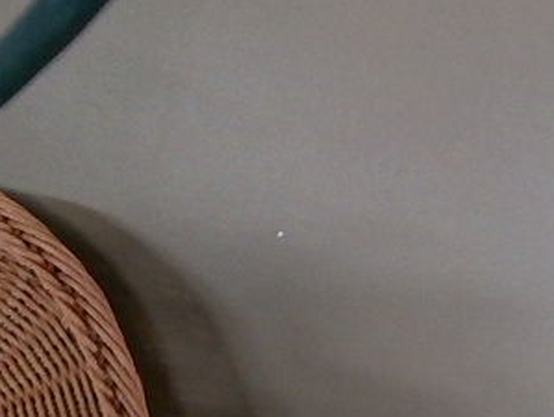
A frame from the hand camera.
Operator: Report the depth value at the surface at column 182, row 293.
Robot: I'd estimate 37.1 centimetres.
Operator: What's the camera depth reading for the surface at column 312, row 347?
Robot: About 34.7 centimetres from the camera.
Operator: How far does the surface at column 226, row 50 lie from the point of view of this shot?
Robot: Looks like 37.1 centimetres.
Operator: From the viewpoint of this shot, is the surface at column 69, row 165 under 29 centimetres away? Return a boolean.
Robot: False
Operator: Determine whether the surface at column 228, row 186 is located at a distance greater than 20 centimetres from the camera. Return a boolean.
Robot: True
Operator: Please estimate how far the surface at column 226, row 50 lies from the surface at column 417, row 358.
Robot: 17.7 centimetres
Operator: Quick check: how far is the surface at column 228, row 186 from the surface at column 182, row 293?
Robot: I'd say 5.9 centimetres.
